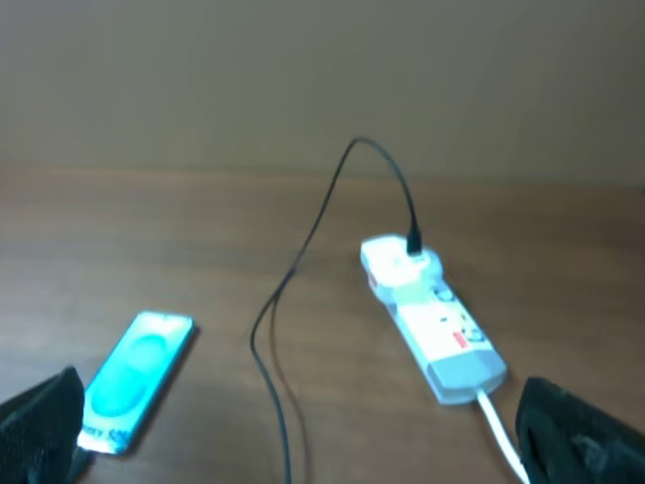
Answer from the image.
Relative to the TCP, is the white adapter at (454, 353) off to the right? -> yes
Estimate the camera's range to the white adapter. -> about 39.3 cm
